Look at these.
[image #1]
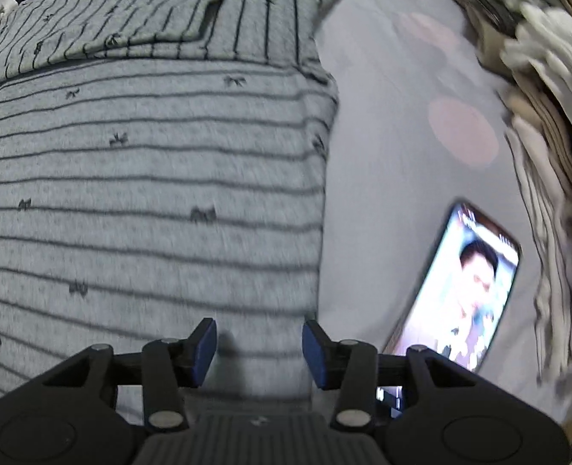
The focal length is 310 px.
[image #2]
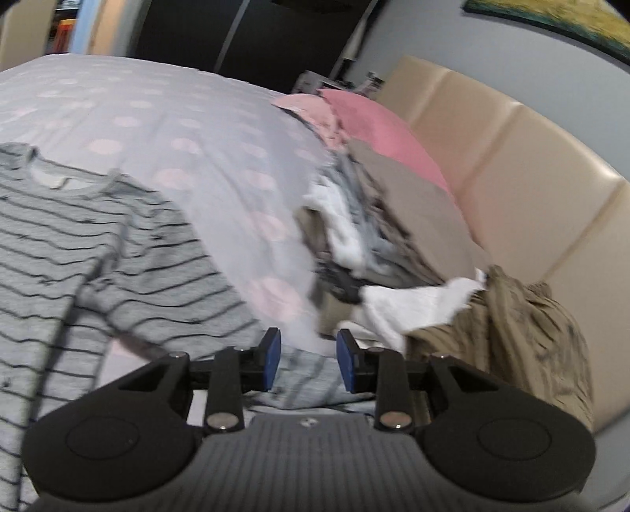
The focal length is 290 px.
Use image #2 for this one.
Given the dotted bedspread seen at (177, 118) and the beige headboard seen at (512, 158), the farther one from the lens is the beige headboard.
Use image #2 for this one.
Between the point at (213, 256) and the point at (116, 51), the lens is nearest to the point at (213, 256).
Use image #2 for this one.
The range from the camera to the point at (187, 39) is 63.0 inches.
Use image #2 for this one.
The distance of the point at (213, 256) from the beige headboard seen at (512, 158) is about 37.1 inches.
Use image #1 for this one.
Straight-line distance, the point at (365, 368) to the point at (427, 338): 4.1 inches.
